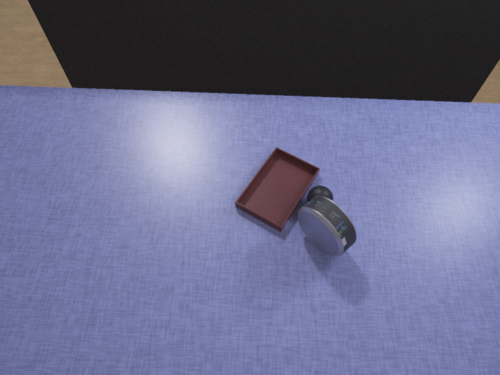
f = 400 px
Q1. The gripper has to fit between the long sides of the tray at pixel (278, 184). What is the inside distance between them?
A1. Roughly 7.8 centimetres.

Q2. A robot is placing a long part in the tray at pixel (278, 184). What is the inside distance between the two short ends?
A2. Roughly 12.1 centimetres.

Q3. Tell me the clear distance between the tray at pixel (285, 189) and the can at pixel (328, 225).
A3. Roughly 1.8 centimetres.

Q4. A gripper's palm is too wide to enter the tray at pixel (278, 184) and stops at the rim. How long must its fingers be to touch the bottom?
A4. Roughly 1.4 centimetres.

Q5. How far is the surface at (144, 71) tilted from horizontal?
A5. Roughly 90°.

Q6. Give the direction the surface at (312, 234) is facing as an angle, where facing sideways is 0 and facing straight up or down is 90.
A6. Roughly 0°.

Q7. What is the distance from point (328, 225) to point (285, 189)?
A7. Roughly 13.8 centimetres.

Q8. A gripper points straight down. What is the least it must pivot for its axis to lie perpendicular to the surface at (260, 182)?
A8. Roughly 1°.

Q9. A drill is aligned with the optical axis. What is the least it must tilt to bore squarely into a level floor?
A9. Roughly 32°.

